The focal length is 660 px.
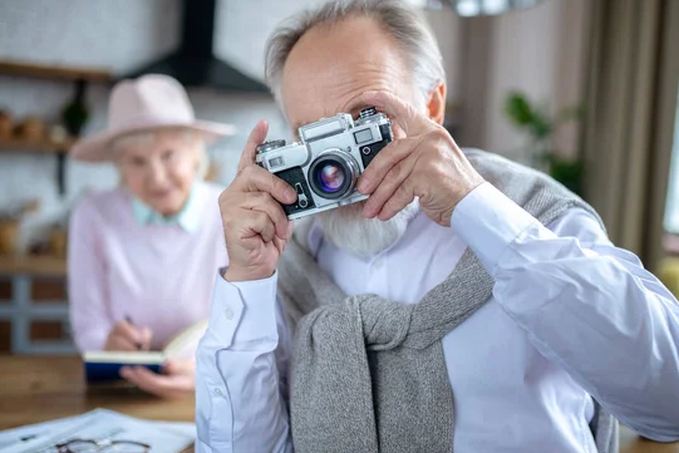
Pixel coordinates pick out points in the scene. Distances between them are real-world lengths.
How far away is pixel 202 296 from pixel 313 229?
1013mm

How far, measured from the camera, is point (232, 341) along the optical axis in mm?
1022

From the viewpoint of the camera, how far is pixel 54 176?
421 cm

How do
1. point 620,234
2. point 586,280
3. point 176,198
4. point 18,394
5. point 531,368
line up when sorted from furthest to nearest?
1. point 620,234
2. point 176,198
3. point 18,394
4. point 531,368
5. point 586,280

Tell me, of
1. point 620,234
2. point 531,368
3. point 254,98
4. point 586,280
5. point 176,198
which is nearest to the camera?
point 586,280

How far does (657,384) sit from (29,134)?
391cm

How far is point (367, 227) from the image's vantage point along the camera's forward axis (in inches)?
42.2

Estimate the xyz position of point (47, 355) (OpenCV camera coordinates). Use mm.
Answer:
(-759, 335, 1712)

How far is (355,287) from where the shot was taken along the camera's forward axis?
1150 millimetres

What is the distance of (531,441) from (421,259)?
33 centimetres

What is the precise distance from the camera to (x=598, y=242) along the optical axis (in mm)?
957

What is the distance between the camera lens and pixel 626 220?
3.63m

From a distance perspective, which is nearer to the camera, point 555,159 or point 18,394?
point 18,394

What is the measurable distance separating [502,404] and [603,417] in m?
0.20

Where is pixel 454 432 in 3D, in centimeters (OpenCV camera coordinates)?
(17, 30, 97)

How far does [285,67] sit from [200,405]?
593mm

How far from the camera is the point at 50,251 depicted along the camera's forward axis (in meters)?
4.09

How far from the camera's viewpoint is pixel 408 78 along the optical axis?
43.6 inches

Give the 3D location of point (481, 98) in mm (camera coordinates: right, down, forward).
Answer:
(1113, -1004, 5135)

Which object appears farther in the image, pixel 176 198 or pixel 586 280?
pixel 176 198

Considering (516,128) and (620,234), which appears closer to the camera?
(620,234)

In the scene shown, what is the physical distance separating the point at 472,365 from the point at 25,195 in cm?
386

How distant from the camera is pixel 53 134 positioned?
3.99 m
